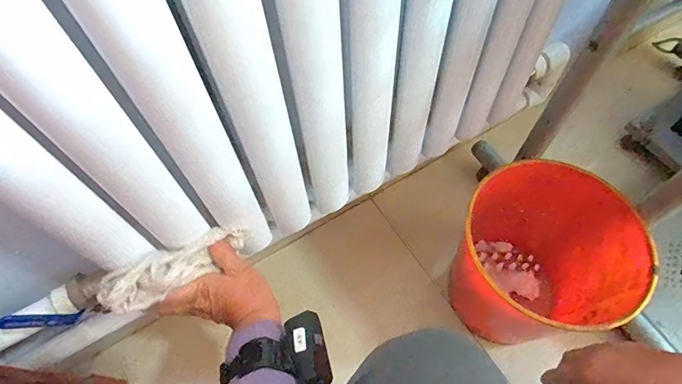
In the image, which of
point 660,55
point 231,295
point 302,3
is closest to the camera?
point 302,3

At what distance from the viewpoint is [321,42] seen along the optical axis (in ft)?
1.14

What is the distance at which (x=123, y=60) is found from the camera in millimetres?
269

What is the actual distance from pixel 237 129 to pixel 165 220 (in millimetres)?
129

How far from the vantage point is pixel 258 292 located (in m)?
0.47

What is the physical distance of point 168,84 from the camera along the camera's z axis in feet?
0.98

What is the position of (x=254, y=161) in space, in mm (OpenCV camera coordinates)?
(-88, -31, 421)

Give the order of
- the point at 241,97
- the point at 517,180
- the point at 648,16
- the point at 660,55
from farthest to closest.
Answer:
the point at 660,55, the point at 517,180, the point at 648,16, the point at 241,97

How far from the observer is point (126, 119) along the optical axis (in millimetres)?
307

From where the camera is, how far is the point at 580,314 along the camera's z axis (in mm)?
633

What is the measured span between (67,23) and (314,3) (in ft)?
0.53

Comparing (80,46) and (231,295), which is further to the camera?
(231,295)

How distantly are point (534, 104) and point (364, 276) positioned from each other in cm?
43.9

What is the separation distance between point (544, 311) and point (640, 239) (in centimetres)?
21.1

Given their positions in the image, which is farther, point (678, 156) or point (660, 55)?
point (660, 55)

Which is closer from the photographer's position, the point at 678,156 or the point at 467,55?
the point at 467,55

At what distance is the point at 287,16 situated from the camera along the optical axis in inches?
12.23

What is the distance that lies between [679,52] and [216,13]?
106.2 centimetres

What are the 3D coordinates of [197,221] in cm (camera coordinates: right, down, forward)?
(-15.5, 3.2, 44.9)

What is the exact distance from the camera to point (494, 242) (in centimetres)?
77.1

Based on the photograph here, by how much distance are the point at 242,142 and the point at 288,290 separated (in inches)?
17.44

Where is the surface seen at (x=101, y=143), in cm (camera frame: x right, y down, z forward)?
(-17.8, -3.6, 31.0)

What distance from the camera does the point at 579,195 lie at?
61.2 centimetres
